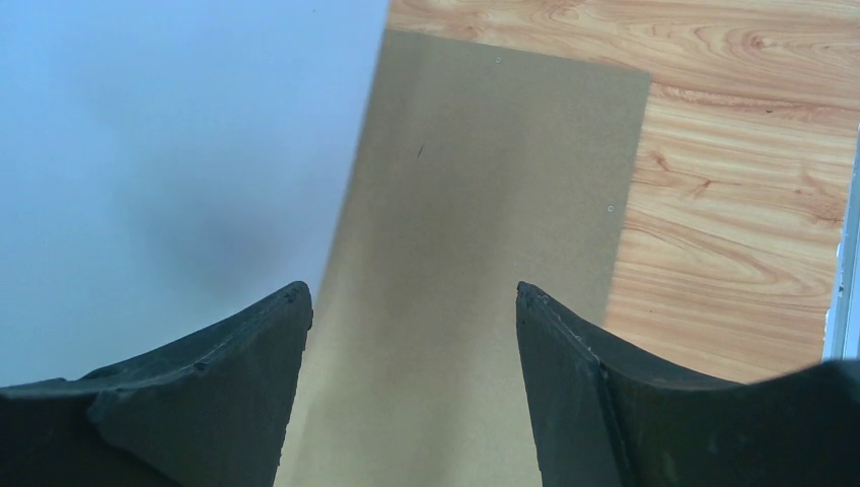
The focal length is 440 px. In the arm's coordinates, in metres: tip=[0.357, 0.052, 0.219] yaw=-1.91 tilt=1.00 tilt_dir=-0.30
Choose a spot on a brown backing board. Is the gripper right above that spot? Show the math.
Brown backing board: pixel (494, 161)
Going straight down, the gripper lands at: (438, 295)
Offset right in the picture ≈ 0.048 m
Offset up in the picture ≈ 0.107 m
Picture right, in the arm's axes = (cos(yaw), sin(yaw)) = (cos(-1.91), sin(-1.91)) = (-0.333, -0.943)
Picture up, in the arm's axes = (-sin(yaw), cos(yaw)) = (0.943, -0.333)
Move = offset right * picture right + offset up * picture up = 0.048 * (-0.333, -0.943) + 0.107 * (0.943, -0.333) = (0.085, -0.081) m
Target = tip + move = (0.357, 0.052) + (0.085, -0.081) = (0.442, -0.029) m
Length of the move = sqrt(0.085^2 + (-0.081)^2) = 0.117 m
Lined up (within 0.02 m)? 0.117 >= 0.02, so no
